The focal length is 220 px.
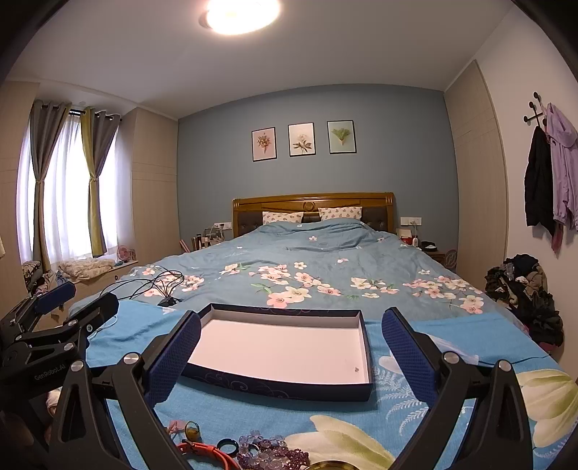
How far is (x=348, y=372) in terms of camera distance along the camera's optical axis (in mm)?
249

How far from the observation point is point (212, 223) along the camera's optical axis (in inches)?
108.75

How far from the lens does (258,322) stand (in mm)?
400

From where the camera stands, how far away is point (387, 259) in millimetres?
1171

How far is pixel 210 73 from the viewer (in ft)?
5.867

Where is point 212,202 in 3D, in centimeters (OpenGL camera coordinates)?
(-98.2, 42.3, -273.0)

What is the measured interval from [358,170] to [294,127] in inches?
34.67

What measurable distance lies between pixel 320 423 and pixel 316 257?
3.516ft

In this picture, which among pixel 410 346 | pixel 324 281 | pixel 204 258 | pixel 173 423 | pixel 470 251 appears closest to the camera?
pixel 410 346

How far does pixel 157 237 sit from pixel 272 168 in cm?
167.3

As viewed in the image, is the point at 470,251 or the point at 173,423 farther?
the point at 470,251

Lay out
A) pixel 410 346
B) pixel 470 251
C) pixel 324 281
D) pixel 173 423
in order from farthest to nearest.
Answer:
pixel 470 251 → pixel 324 281 → pixel 173 423 → pixel 410 346

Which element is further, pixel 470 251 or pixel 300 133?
pixel 300 133

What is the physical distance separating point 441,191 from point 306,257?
6.347ft

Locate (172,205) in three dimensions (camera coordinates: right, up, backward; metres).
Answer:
(-1.596, 0.429, -2.750)

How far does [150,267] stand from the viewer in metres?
1.122

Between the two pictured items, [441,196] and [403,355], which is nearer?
[403,355]

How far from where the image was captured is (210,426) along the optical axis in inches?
6.29

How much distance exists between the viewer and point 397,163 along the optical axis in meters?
2.151

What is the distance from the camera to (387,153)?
2.168 metres

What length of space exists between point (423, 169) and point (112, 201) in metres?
3.663

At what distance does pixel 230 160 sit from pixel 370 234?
1863 millimetres

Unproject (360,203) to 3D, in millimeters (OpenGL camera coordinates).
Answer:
(742, 329, -2213)
